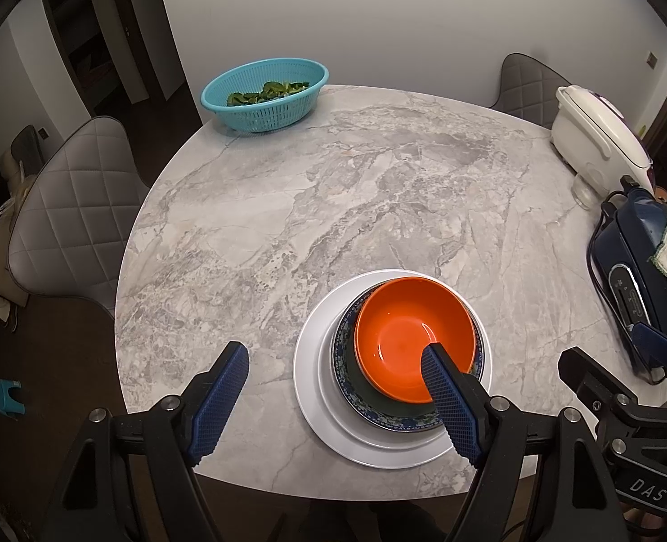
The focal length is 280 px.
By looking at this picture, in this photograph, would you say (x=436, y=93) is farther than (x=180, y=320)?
Yes

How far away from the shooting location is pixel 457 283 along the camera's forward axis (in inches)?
14.20

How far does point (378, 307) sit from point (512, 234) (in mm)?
296

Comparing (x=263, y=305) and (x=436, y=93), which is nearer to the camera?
(x=263, y=305)

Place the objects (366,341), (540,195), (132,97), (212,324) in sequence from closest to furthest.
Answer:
1. (366,341)
2. (212,324)
3. (540,195)
4. (132,97)

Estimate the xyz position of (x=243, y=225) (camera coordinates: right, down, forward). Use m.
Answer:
(-0.137, -0.070, 0.408)

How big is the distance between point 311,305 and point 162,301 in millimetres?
225

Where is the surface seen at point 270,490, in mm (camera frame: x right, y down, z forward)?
(-74, 253, 242)

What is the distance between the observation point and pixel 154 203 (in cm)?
43.7

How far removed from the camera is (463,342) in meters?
0.250

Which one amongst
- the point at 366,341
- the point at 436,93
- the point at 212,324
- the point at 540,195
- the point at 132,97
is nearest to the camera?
the point at 366,341

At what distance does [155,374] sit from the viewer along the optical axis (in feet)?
1.001

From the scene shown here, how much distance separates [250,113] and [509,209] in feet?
1.588

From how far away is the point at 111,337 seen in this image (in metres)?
1.066

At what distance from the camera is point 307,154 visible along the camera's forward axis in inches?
18.29

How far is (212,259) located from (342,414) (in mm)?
280

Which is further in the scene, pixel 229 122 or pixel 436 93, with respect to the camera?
pixel 436 93

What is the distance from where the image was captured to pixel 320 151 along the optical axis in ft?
1.531

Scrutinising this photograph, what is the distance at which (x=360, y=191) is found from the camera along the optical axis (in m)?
0.427

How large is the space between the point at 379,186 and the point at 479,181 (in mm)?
192

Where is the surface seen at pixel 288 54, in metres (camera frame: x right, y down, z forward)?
(-0.160, -0.776, 0.763)

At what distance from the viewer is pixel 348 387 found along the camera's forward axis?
250mm

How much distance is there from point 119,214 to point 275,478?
67.0 cm
